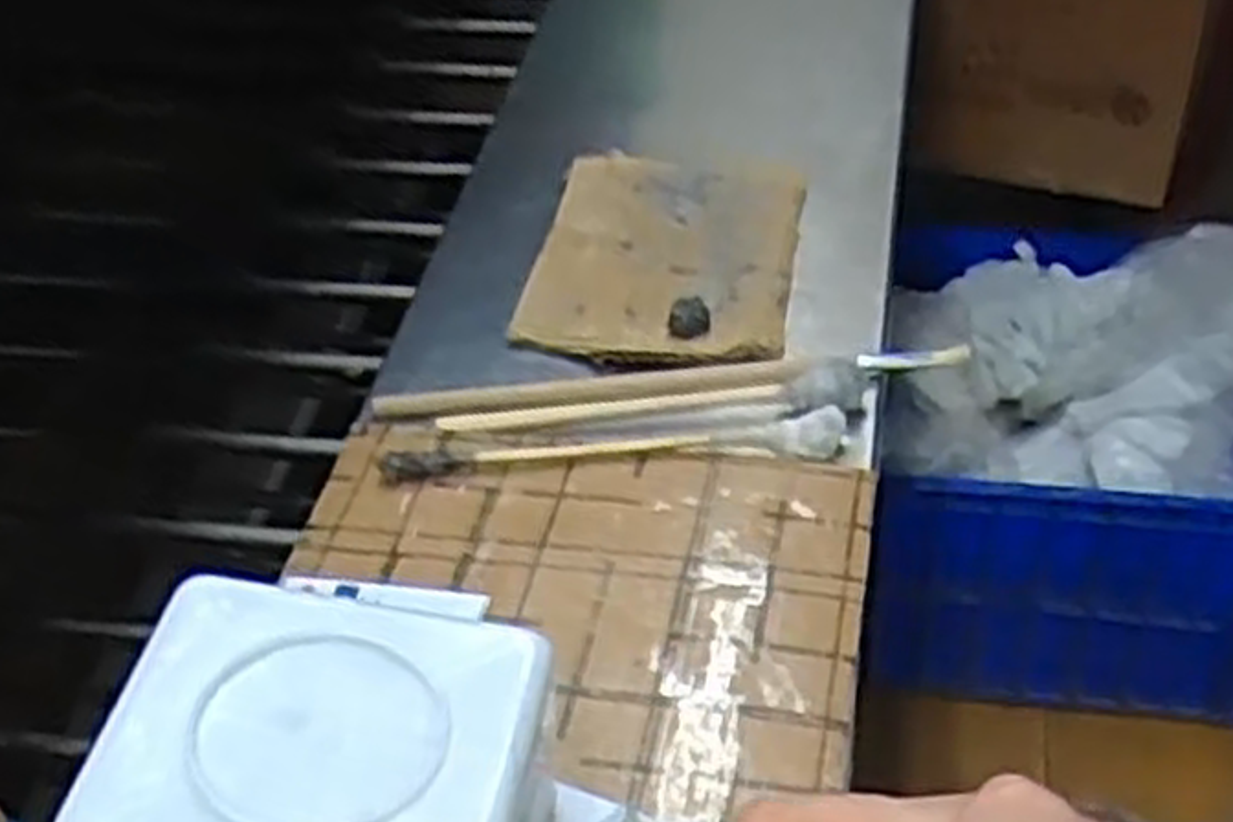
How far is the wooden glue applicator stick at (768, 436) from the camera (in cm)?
62.0
